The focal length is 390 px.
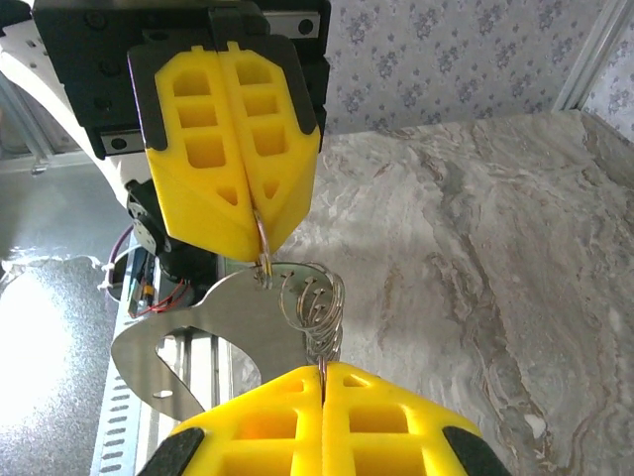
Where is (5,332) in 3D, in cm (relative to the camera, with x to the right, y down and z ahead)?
(-36.1, 10.9, 44.2)

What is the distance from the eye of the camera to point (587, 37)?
2.367ft

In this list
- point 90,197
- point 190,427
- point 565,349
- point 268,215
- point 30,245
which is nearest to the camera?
point 190,427

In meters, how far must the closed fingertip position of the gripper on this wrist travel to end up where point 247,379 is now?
0.342

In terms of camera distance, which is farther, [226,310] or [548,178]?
[548,178]

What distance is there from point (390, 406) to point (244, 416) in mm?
27

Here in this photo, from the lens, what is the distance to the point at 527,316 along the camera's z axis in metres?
0.455

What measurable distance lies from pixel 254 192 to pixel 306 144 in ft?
0.075

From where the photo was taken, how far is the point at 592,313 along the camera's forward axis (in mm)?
457

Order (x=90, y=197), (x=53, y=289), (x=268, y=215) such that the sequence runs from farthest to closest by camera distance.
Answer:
(x=90, y=197), (x=53, y=289), (x=268, y=215)

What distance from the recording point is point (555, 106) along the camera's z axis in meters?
0.825

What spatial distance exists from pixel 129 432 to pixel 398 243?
0.381 meters

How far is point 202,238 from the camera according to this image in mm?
115

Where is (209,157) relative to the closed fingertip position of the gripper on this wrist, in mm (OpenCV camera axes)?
(-33, -59, 19)

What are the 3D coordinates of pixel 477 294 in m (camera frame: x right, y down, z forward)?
(0.197, 0.069, 0.476)

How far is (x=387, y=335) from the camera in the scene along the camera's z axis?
1.444 feet

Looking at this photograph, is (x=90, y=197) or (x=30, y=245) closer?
(x=30, y=245)

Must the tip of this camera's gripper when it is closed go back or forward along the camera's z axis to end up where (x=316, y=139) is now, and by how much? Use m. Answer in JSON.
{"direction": "forward", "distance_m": 0.023}

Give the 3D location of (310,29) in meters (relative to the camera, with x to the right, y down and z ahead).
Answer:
(-0.003, -0.085, 0.157)

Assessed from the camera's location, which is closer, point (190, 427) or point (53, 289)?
point (190, 427)

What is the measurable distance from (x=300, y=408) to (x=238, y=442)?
1.4 cm

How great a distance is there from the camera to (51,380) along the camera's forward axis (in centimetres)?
40.7

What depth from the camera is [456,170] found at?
0.637 meters

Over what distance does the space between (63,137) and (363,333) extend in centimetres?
61.1

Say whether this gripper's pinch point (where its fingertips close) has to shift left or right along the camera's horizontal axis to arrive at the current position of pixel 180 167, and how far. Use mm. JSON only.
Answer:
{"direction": "left", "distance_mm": 38}

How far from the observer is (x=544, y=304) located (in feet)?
1.526

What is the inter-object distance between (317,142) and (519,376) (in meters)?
0.401
